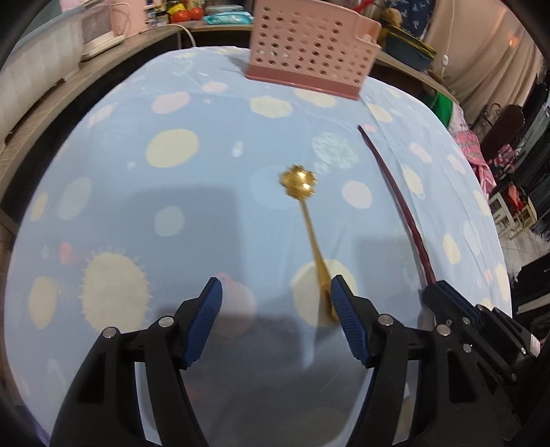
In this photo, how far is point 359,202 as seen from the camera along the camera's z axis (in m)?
0.171

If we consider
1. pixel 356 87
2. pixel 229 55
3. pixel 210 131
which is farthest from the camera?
pixel 229 55

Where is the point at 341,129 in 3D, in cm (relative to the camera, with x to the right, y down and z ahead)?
(7.7, -10.9, 22.1)

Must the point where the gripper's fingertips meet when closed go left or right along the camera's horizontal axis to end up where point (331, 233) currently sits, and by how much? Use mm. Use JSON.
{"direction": "right", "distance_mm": 42}

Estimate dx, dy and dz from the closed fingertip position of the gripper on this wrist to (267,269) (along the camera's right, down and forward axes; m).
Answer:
(-0.004, -0.005, 0.003)

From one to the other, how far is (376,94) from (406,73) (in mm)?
534

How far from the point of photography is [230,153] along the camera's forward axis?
17.5 centimetres

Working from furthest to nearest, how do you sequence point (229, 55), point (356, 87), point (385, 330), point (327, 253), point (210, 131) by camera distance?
point (229, 55) → point (356, 87) → point (210, 131) → point (327, 253) → point (385, 330)

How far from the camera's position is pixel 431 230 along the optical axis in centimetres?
17.2

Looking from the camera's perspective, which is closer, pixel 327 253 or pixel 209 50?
pixel 327 253

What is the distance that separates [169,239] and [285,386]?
12.1cm

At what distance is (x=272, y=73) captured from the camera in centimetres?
25.5

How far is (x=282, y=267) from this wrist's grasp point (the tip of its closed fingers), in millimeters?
9

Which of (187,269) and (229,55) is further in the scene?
(229,55)

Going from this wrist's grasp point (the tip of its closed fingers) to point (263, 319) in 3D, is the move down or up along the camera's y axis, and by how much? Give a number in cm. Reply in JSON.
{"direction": "down", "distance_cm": 2.3}

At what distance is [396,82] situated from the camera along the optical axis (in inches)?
25.33

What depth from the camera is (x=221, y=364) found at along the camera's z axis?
10.1 centimetres

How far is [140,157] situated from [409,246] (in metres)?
0.257

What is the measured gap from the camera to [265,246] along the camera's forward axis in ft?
0.462

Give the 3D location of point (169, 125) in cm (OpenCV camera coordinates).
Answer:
(-11.0, -10.2, 18.4)

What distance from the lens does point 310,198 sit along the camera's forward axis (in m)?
0.165

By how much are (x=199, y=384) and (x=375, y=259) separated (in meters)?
0.150

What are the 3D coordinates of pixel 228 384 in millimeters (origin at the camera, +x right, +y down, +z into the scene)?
(-28, 94, 95)

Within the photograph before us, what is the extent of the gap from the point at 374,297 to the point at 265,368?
8.8 cm

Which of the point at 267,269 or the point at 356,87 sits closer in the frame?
the point at 267,269

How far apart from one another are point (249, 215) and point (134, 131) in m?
0.164

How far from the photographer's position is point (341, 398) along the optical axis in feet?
0.318
